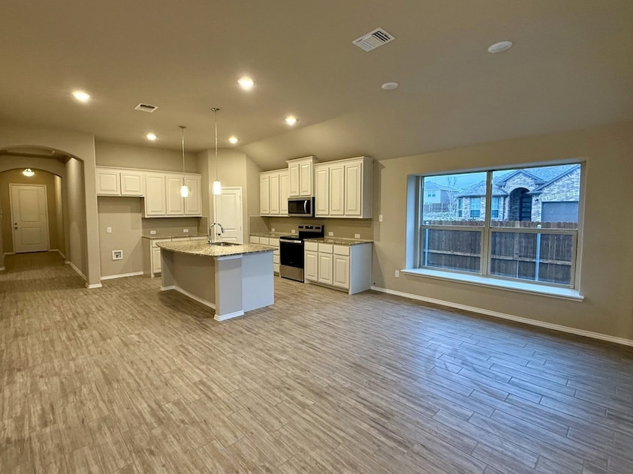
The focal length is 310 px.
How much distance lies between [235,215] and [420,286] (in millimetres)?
4502

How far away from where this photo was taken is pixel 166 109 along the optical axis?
417 centimetres

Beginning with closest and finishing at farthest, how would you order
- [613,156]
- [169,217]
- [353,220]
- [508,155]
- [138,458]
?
[138,458] → [613,156] → [508,155] → [353,220] → [169,217]

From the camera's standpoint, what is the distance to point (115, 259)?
649cm

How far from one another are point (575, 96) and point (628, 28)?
35.9 inches

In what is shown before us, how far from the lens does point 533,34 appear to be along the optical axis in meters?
2.47

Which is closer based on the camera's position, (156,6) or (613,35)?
(156,6)

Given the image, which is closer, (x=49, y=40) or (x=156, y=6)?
(x=156, y=6)

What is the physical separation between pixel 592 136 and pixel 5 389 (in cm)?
629

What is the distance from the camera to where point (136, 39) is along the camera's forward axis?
238 cm

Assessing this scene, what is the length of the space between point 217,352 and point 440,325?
2756 millimetres

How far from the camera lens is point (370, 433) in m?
2.10

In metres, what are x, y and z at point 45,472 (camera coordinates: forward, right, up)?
(1.69, -1.53, -1.32)

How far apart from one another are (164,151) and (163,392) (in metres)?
6.04

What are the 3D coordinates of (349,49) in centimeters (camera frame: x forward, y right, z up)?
(265, 27, 162)

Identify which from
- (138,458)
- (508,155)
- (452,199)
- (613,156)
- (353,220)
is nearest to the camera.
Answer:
(138,458)

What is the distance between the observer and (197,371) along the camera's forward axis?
2.81m

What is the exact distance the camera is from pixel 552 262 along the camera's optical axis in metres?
4.28

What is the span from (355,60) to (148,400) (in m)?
3.39

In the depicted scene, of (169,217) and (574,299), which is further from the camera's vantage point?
(169,217)

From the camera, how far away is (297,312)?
4450mm

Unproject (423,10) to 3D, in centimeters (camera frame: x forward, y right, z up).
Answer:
(214, 73, 157)

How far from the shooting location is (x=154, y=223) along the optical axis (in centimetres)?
709
